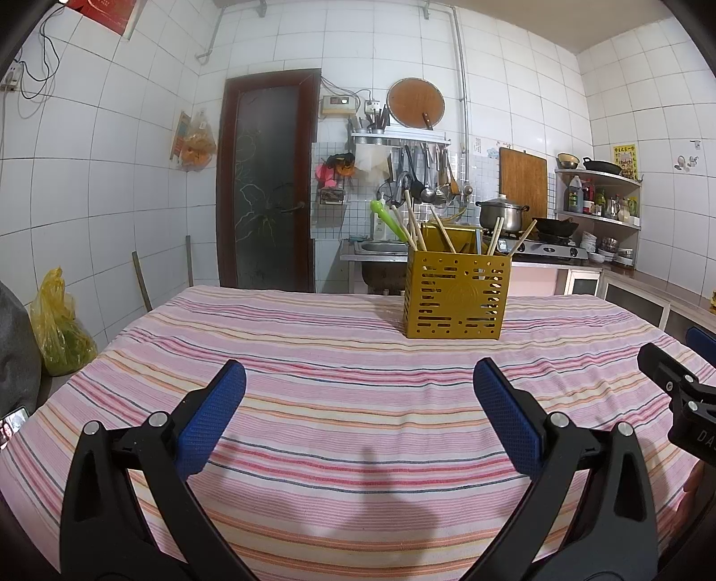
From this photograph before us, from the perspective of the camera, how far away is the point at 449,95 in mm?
1429

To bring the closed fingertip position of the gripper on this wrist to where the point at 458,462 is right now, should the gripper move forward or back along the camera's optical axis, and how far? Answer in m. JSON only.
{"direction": "forward", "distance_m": 0.043}

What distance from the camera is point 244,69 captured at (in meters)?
1.32

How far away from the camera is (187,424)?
0.06 m

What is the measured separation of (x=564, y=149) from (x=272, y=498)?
2.50 m

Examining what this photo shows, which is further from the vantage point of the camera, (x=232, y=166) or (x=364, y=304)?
(x=232, y=166)

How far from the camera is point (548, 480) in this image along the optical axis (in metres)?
0.04

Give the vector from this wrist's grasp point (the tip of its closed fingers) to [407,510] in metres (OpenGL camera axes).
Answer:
(0.033, -0.114, -0.004)

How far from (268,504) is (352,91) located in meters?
1.85

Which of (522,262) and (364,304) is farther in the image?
(522,262)

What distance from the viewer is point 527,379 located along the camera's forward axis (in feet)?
0.89

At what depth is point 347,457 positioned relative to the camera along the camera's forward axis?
7.23 inches

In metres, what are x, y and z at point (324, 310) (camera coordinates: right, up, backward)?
(-0.058, -0.045, -0.478)

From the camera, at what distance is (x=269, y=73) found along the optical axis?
135.1cm

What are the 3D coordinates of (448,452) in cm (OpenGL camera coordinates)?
(7.3, -13.5, -18.5)

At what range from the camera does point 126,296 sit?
1.00 m

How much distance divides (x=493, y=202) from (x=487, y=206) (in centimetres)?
4.8

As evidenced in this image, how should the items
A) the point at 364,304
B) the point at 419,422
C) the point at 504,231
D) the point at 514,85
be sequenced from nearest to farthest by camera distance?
the point at 419,422 < the point at 364,304 < the point at 504,231 < the point at 514,85

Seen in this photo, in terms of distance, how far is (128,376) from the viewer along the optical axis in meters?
0.22

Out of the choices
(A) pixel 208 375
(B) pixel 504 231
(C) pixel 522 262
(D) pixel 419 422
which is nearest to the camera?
(D) pixel 419 422

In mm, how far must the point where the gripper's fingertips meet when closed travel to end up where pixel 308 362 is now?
205

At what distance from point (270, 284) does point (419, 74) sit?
1.72 meters

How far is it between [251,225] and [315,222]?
16.52 inches

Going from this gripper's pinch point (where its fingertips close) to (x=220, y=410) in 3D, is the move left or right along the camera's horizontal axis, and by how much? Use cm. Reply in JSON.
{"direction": "left", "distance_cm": 4.8}

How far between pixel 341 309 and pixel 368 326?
3.07 inches

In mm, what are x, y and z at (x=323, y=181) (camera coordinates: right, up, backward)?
(-201, 604, -1528)

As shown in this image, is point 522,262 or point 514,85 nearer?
point 522,262
